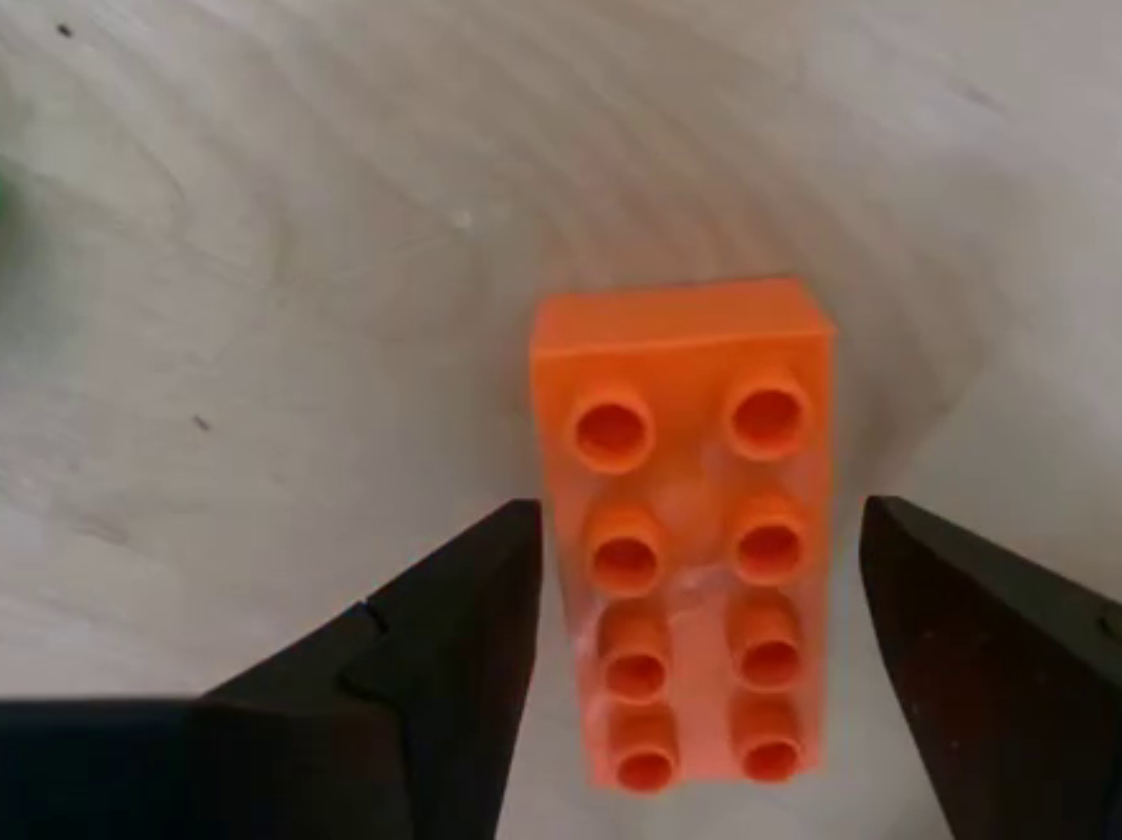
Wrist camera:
i wonder if the orange two-by-four brick at 677,560 is wider than 0.7 inches
Return a boolean. Answer: true
Tell me how far into the scene the orange two-by-four brick at 677,560 sits, measured from the camera. Reply in plain English. Answer: The distance between the camera and the orange two-by-four brick at 677,560 comes out to 4 inches.
